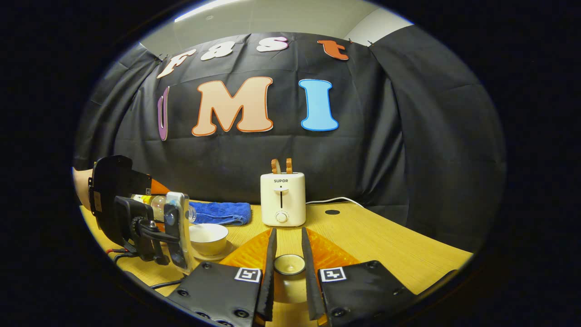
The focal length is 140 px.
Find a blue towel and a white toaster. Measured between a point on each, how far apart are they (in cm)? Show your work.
Blue towel: pixel (223, 214), depth: about 41.5 cm
White toaster: pixel (283, 205), depth: about 38.6 cm
Offset in the image plane: about 20.7 cm
Depth offset = 41.5 - 38.6 = 2.9 cm
Total distance = sqrt(offset in the image plane^2 + depth offset^2) = sqrt(20.7^2 + 2.9^2) = 20.9 cm
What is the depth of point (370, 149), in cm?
61.7
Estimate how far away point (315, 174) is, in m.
0.627
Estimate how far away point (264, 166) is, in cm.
62.4
